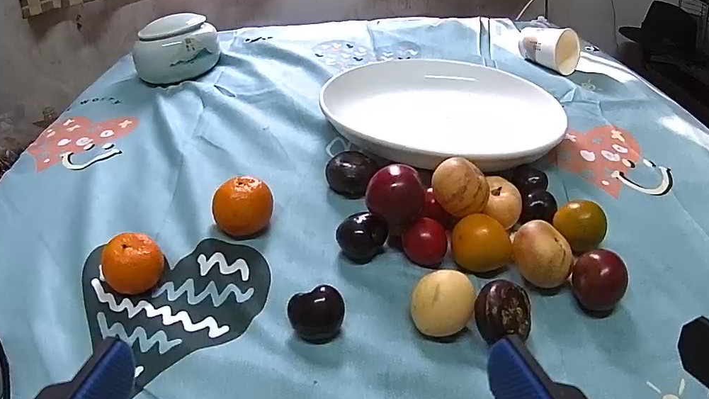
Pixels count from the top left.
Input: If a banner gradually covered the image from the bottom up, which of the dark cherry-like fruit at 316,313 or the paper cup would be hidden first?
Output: the dark cherry-like fruit
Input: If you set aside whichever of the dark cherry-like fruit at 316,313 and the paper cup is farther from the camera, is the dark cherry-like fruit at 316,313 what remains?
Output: yes
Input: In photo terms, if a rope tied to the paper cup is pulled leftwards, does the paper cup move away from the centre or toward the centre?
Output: toward the centre
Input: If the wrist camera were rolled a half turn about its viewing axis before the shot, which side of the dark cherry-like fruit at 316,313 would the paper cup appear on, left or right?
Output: left
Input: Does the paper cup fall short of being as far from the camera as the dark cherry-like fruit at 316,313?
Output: no
